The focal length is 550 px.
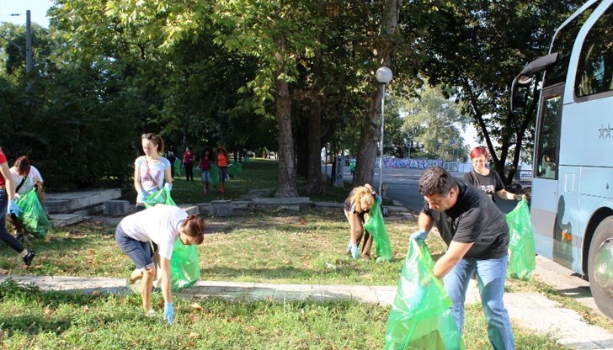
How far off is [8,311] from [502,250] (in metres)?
4.36

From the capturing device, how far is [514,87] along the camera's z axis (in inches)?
318

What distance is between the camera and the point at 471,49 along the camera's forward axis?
2097cm

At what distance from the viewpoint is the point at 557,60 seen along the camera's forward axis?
7473 millimetres

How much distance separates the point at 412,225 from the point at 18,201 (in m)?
8.33

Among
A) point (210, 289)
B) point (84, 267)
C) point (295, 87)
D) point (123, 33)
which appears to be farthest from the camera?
point (295, 87)

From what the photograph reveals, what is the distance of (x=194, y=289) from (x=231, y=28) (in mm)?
8372

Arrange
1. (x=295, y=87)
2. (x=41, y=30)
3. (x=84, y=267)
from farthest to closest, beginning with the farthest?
1. (x=41, y=30)
2. (x=295, y=87)
3. (x=84, y=267)

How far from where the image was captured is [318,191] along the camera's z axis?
2023 cm

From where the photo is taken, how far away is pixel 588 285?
742 cm

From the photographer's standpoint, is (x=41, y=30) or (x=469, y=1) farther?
(x=41, y=30)

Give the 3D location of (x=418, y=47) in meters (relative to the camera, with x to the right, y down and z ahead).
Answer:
(3.30, -3.77, 16.14)

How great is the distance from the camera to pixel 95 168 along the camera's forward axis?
1484 cm

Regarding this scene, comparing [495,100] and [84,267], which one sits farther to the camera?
[495,100]

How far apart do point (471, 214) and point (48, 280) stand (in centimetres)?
501

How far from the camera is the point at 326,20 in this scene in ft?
46.8

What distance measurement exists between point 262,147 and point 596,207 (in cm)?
3621

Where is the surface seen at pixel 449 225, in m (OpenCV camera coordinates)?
(1.00, 0.36, 3.80)

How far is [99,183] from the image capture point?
610 inches

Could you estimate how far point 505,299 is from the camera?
6.14 metres

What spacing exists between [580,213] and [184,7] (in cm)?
861

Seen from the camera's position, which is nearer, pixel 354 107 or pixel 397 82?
pixel 354 107

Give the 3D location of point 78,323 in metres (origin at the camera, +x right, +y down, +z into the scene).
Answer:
(-1.99, 1.30, 4.77)
